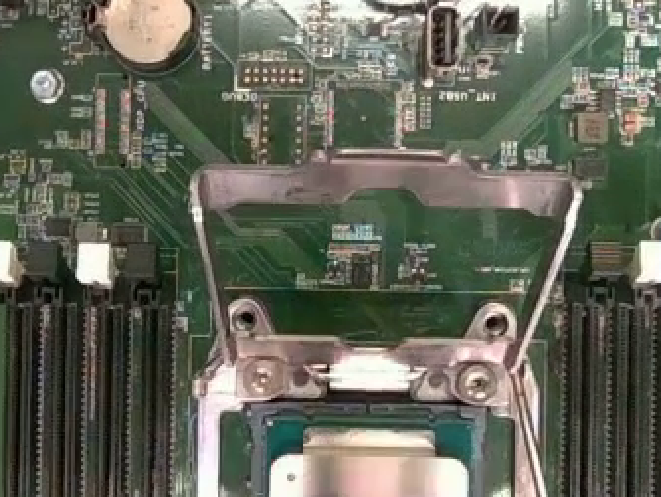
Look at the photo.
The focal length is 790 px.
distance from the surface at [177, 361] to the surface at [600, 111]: 11 cm
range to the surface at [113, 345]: 17 cm
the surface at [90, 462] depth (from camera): 18 cm
